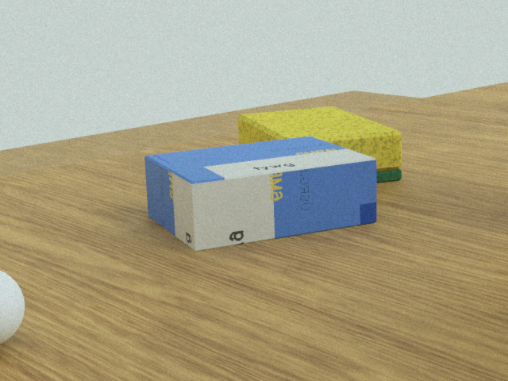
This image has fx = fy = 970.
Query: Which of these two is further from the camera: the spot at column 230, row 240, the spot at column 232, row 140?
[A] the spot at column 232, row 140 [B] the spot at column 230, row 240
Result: A
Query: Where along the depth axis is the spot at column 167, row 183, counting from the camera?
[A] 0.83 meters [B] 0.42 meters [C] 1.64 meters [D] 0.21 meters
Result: B
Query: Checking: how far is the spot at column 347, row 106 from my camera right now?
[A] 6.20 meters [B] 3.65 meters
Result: A
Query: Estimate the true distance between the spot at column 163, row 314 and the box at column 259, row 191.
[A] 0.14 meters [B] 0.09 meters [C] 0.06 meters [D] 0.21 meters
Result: B
